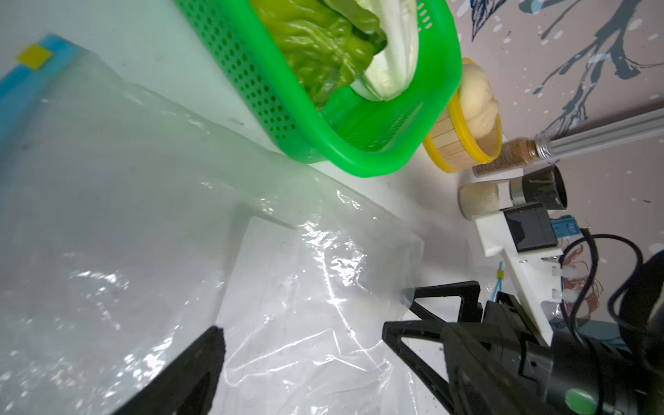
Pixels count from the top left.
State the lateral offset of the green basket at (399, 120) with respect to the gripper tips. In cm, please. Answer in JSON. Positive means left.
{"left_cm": -6.5}
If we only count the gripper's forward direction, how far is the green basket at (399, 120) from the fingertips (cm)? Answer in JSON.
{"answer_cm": 16.5}
